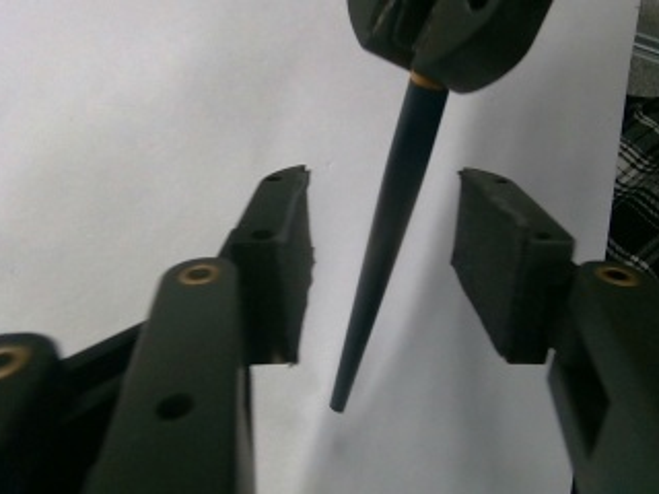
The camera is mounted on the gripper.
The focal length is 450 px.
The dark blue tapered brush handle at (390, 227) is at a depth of 9.9 centimeters.
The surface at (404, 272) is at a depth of 18.1 centimeters.
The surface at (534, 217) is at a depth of 8.8 centimeters.
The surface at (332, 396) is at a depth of 15.6 centimeters.
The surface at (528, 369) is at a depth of 16.8 centimeters.
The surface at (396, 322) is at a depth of 17.4 centimeters.
